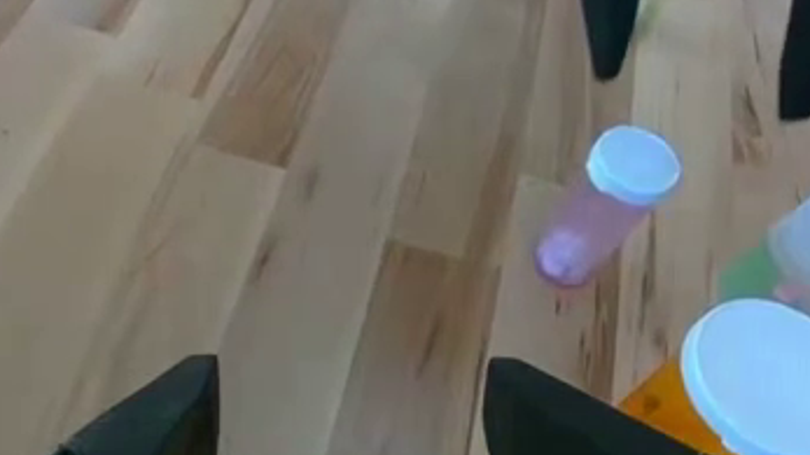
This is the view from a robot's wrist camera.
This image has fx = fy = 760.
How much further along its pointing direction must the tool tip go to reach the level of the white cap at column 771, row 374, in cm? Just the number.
7.3
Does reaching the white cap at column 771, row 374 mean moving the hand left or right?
right
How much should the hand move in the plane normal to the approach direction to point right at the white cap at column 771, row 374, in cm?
11.0 right, 3.6 down
